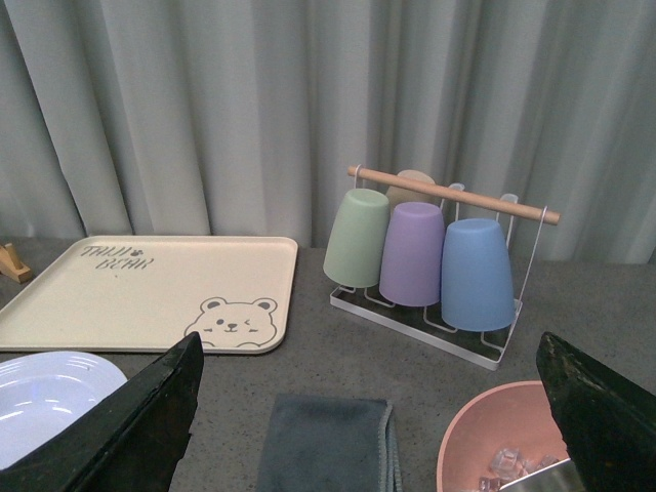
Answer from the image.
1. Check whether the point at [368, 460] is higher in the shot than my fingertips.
no
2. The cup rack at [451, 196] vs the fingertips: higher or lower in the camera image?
higher
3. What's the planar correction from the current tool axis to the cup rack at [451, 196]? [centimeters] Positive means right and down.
[+13, +11]
